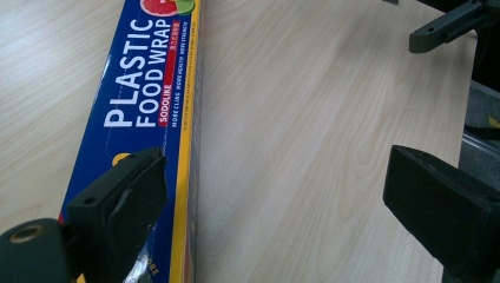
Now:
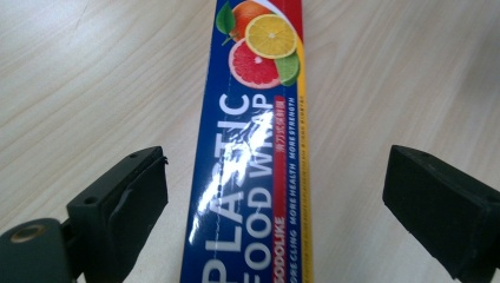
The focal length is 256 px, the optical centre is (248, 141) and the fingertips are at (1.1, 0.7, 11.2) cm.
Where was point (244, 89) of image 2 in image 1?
[150, 16]
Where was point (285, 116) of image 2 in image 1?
[179, 31]
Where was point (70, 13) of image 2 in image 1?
out of view
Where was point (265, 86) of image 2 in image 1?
[166, 15]
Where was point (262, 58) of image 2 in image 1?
[166, 0]
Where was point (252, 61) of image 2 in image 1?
[158, 2]
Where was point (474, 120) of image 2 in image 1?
[350, 71]
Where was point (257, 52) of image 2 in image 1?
out of view
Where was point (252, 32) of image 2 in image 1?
out of view
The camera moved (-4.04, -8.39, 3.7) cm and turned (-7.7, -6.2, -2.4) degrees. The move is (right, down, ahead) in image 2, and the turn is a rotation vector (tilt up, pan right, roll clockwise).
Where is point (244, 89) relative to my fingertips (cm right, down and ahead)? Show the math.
Match in image 1: (150, 16)
Lens distortion: small
With the camera's turn undone = (150, 16) rotated by (7.7, 6.2, 2.4) degrees = (180, -28)
Disparity in y = -28 - 89 = -117 px
Pixels from centre = -28 - 141 = -169 px
Depth = (focal length · move down - pixels from centre · move ahead) / disparity = (256 · (-8.39) - (-169) · 3.7) / (-117) = (-2147.84 - (-625.3)) / (-117) = -1522.54 / (-117) = 13.0 cm
Right of the camera = (x - centre x) · depth / focal length = (244 - 248) · 13.0 / 256 = -0.2 cm
Down from the camera = (y - centre y) · depth / focal length = (89 - 141) · 13.0 / 256 = -2.6 cm
From the fingertips = (right, down, depth) - fingertips = (-0.2, -2.6, 13.0) - (1.1, 0.7, 11.2) = (-1.3, -3.3, 1.8) cm
Is that point where the fingertips would close? no
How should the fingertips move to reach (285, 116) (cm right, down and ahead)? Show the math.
Match in image 1: (179, 31)
Lens distortion: small
With the camera's turn undone = (179, 31) rotated by (7.7, 6.2, 2.4) degrees = (210, -12)
Disparity in y = -12 - 116 = -128 px
Pixels from centre = -12 - 141 = -153 px
Depth = (focal length · move down - pixels from centre · move ahead) / disparity = (256 · (-8.39) - (-153) · 3.7) / (-128) = (-2147.84 - (-566.1)) / (-128) = -1581.74 / (-128) = 12.4 cm
Right of the camera = (x - centre x) · depth / focal length = (285 - 248) · 12.4 / 256 = 1.8 cm
Down from the camera = (y - centre y) · depth / focal length = (116 - 141) · 12.4 / 256 = -1.2 cm
From the fingertips = (right, down, depth) - fingertips = (1.8, -1.2, 12.4) - (1.1, 0.7, 11.2) = (0.7, -1.9, 1.2) cm
Is that point where the fingertips would close? no
